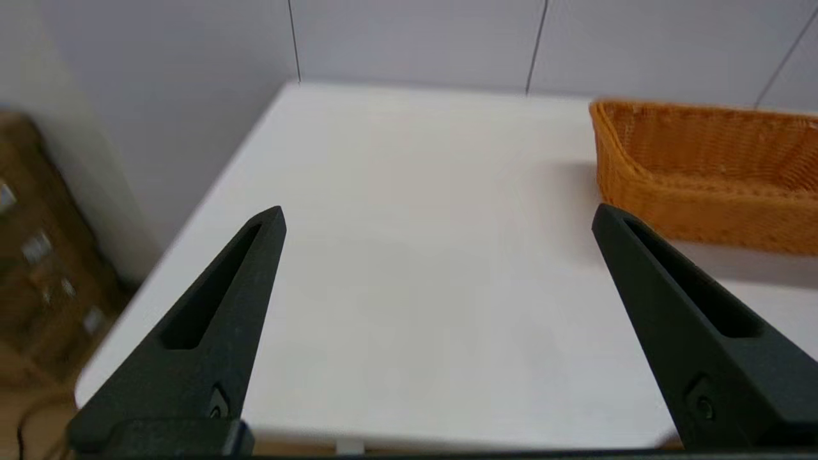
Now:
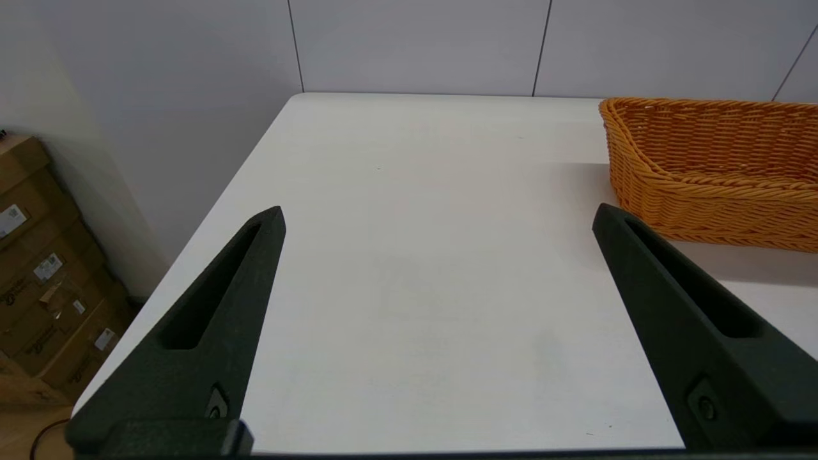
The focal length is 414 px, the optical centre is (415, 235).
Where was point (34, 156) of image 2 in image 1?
[23, 134]
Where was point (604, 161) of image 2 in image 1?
[592, 161]
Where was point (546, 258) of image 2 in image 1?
[533, 253]
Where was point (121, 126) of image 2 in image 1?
[115, 107]
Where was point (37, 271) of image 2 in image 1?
[26, 250]
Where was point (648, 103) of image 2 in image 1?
[636, 107]
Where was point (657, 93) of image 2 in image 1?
[647, 95]
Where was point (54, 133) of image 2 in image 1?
[45, 112]
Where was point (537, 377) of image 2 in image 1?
[519, 365]
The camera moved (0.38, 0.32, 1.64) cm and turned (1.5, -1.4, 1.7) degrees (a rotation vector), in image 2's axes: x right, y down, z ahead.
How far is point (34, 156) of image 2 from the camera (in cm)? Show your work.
Same point in image 1: (23, 134)
Lens distortion: small
Without the rotation = (23, 134) rotated by (-1.5, 1.4, -1.7) degrees = (41, 159)
Shift in x = 41 - 34 = 7 px, too small to triangulate
Depth ≈ 85.5 cm
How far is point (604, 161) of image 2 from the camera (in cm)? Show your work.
Same point in image 1: (592, 161)
Lens distortion: small
Without the rotation = (592, 161) rotated by (-1.5, 1.4, -1.7) degrees = (601, 166)
Shift in y = 166 - 161 = 5 px, too small to triangulate
Depth ≈ 56.1 cm
